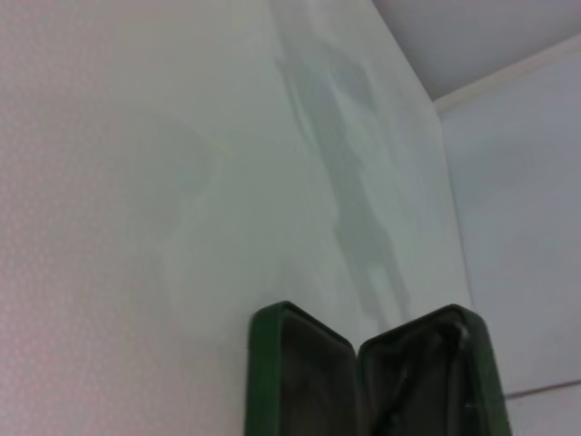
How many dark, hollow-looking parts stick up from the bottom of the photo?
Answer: There are two of them.
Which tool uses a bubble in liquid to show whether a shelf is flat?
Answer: A spirit level
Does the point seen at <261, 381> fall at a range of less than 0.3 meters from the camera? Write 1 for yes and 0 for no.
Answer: 1
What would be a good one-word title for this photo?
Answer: Gripper
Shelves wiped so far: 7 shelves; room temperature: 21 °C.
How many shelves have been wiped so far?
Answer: So far, 7 shelves have been wiped.
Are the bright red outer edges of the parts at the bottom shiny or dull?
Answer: Those outer edges are dark green, not bright red.
